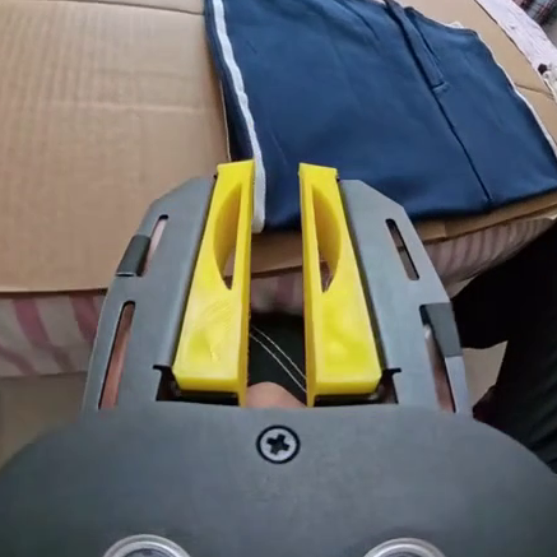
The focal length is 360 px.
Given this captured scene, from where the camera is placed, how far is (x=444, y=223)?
1.615ft

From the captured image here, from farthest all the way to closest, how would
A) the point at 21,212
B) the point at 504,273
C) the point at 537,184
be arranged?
the point at 504,273, the point at 537,184, the point at 21,212

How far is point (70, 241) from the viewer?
28.0 cm

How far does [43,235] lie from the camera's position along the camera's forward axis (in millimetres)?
269

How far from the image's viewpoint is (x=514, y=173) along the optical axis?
598mm

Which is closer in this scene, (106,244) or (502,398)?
(106,244)

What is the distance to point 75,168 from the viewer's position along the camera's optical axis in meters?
0.293

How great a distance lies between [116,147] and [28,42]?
19.1 centimetres

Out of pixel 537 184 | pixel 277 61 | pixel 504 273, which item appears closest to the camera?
pixel 277 61

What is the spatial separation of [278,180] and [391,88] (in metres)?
0.320

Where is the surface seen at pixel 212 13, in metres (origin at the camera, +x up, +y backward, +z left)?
(0.366, -0.403, 0.094)

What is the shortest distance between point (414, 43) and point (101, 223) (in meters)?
0.671

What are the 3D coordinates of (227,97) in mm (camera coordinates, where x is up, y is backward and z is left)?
(200, -364, 58)

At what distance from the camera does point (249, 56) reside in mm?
397

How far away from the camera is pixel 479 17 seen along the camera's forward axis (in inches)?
39.28

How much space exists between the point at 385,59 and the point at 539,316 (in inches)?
29.74

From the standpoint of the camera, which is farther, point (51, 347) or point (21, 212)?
point (51, 347)

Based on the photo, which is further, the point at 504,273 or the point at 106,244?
the point at 504,273

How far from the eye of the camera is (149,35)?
36.9cm

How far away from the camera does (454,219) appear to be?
1.661ft

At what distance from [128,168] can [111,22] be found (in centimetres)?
23.2

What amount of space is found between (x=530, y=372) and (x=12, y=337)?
1.007 m

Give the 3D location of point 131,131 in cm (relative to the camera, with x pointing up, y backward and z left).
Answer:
(14.4, -32.8, 15.3)
